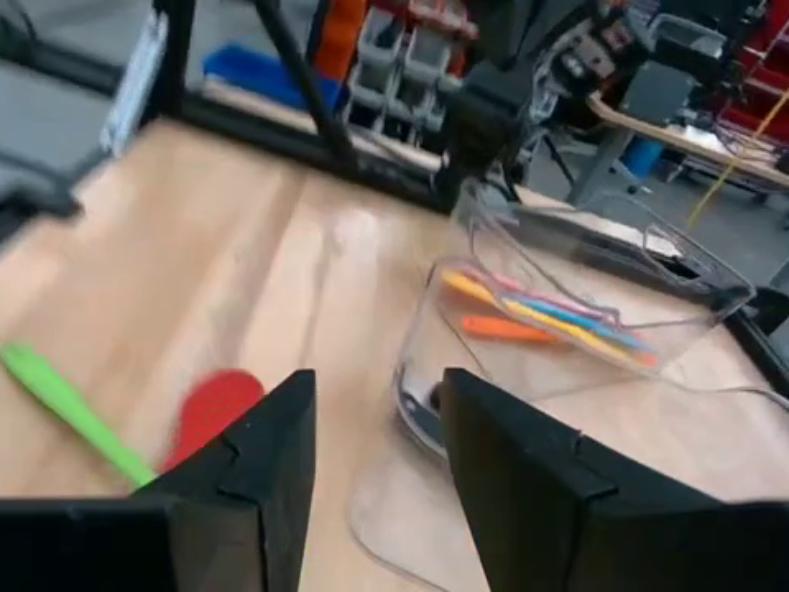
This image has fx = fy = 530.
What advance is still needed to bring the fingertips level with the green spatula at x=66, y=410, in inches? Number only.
6.1
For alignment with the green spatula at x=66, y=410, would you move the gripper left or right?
left
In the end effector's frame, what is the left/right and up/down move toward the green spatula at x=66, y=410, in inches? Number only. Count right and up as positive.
(-6.0, -4.1)
